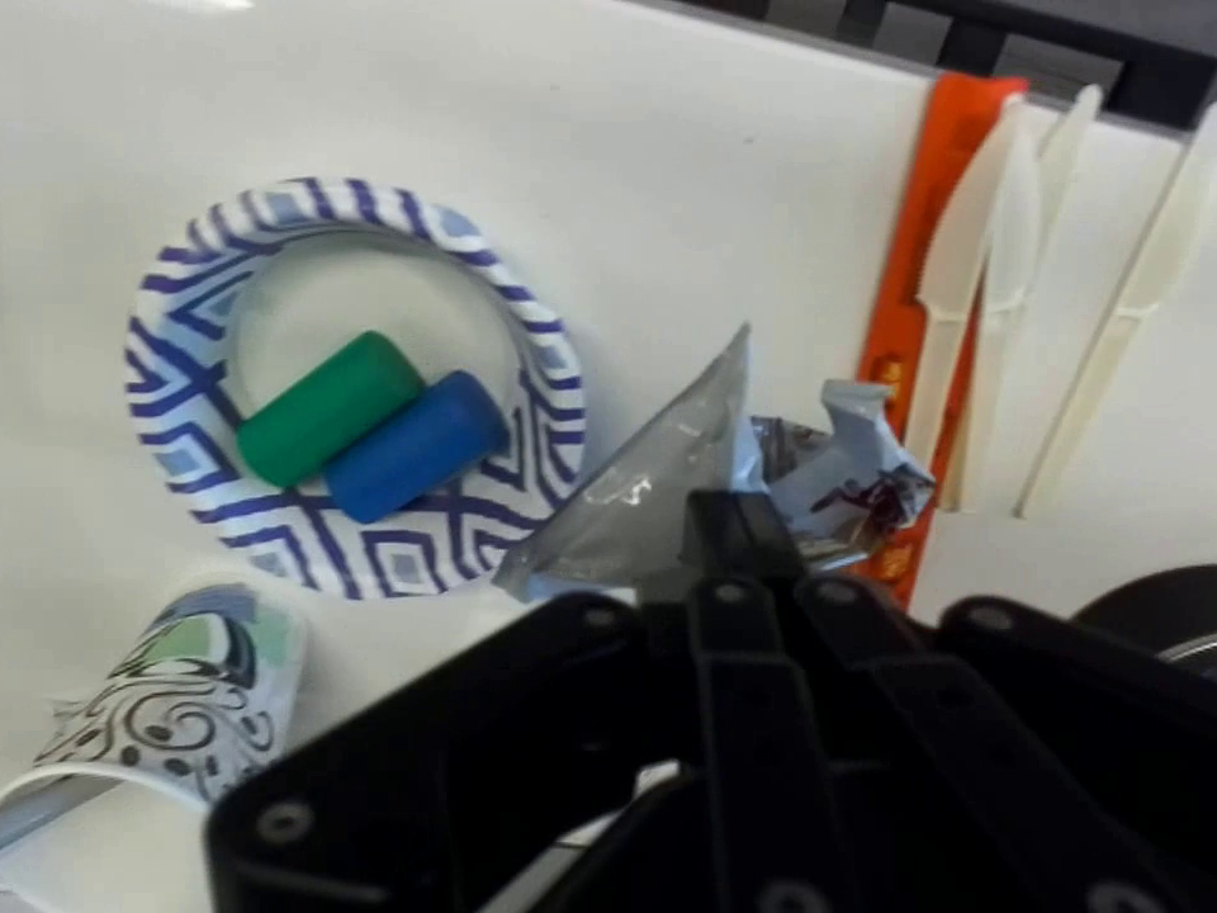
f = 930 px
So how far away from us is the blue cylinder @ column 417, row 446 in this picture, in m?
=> 0.32m
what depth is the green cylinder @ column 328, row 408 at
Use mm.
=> 311mm
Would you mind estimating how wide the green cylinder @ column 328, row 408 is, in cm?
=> 3cm
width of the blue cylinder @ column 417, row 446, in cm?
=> 3cm
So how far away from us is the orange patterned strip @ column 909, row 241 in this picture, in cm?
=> 30cm
